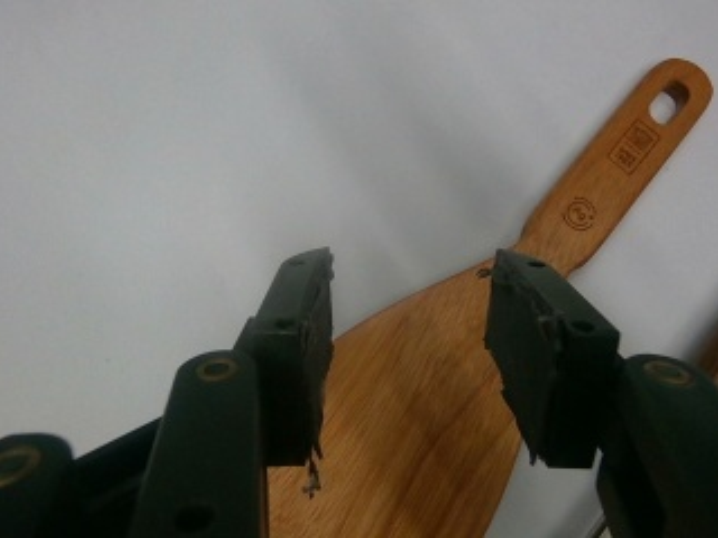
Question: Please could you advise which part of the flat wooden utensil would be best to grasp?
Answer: Its narrow handle

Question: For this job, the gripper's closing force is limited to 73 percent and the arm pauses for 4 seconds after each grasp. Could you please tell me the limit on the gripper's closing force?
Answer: The gripper's closing force is limited to 73 percent.

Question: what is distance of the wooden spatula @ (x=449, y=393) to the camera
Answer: 6.1 in.

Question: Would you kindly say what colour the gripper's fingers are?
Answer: The gripper's fingers are black.

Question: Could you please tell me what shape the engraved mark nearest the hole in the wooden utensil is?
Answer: A small rectangle

